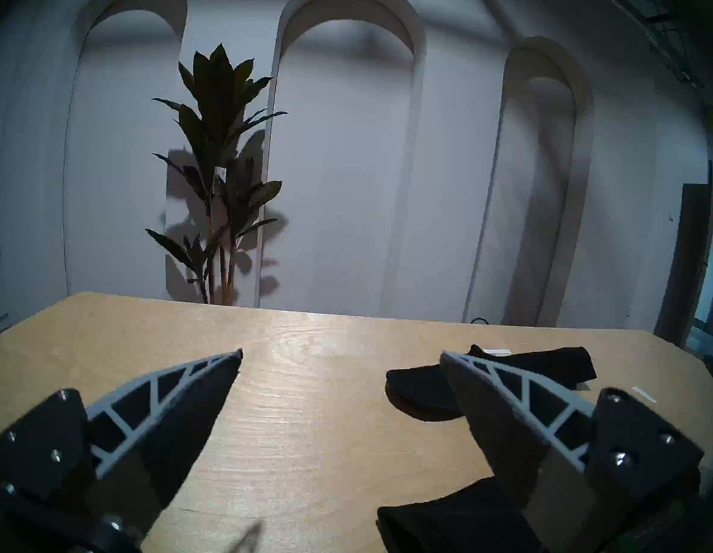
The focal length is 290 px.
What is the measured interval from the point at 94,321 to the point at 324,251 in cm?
150.5

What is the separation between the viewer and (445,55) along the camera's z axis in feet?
4.810

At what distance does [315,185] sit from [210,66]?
83.0cm

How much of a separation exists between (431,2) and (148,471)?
83.36 inches

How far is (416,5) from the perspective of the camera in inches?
54.10

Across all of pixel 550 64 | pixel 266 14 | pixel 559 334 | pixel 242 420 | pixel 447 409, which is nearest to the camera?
pixel 242 420

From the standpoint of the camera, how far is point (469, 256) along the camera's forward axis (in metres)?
1.768

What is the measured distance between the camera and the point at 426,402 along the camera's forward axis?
26.4 cm

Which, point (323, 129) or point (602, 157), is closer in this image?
point (323, 129)

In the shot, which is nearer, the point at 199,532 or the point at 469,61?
the point at 199,532

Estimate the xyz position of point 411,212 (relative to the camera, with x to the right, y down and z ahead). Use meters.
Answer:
(0.316, -0.365, 1.650)

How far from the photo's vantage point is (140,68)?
1351 mm

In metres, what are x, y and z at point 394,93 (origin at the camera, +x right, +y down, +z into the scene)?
(0.229, -1.083, 1.647)

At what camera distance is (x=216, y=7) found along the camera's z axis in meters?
1.203

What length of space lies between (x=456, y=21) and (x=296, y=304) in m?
1.945

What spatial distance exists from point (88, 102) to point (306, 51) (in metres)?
1.354

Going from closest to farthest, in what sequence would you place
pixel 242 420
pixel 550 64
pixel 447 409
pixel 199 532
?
pixel 199 532 → pixel 242 420 → pixel 447 409 → pixel 550 64

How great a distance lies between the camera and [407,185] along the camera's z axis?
163.5 centimetres

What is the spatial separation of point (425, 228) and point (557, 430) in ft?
5.546

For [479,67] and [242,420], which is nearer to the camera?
[242,420]

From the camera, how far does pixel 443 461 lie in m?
0.216

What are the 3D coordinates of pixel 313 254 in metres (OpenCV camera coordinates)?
(-0.265, -0.141, 1.806)

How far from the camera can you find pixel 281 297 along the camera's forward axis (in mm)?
1840
